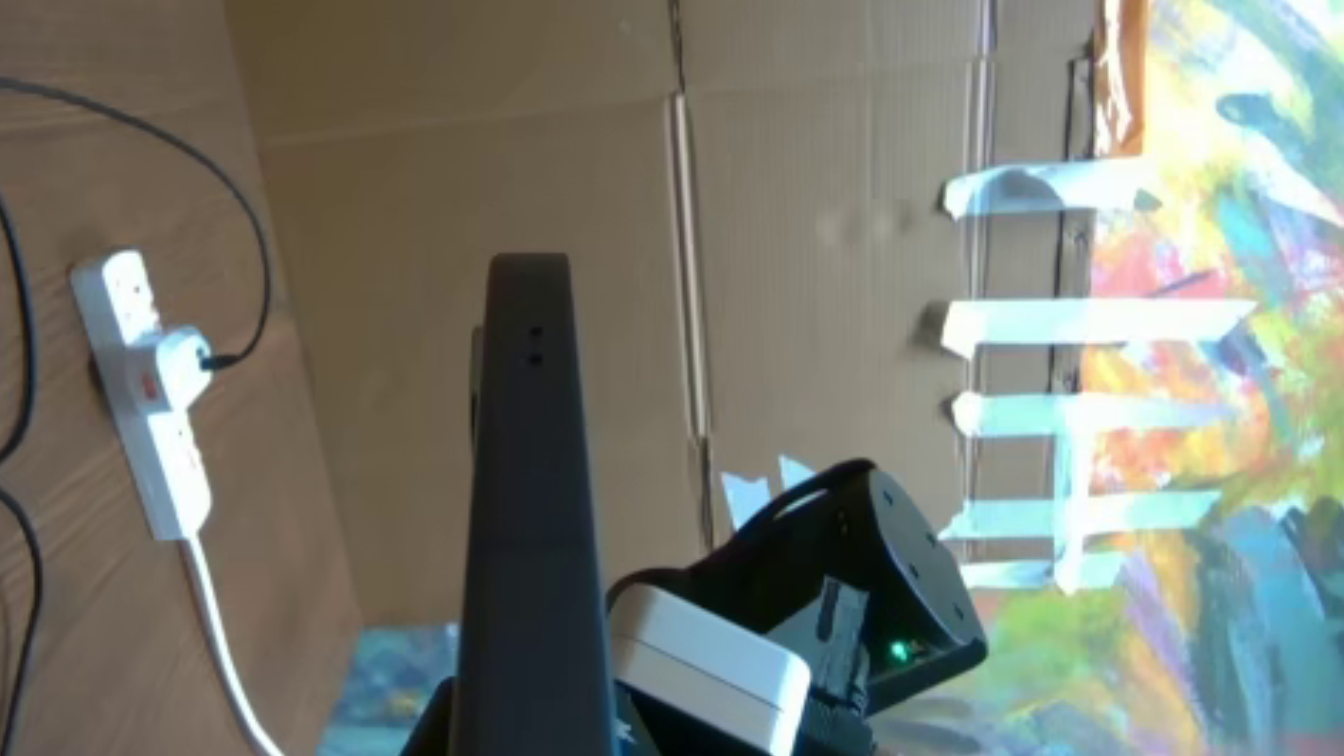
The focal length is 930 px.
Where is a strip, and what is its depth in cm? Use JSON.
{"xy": [987, 322], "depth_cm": 100.7}
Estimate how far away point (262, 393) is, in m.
0.923
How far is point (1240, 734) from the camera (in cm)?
120.3
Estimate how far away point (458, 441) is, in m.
1.088
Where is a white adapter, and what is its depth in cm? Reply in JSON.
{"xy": [149, 359], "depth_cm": 61.0}
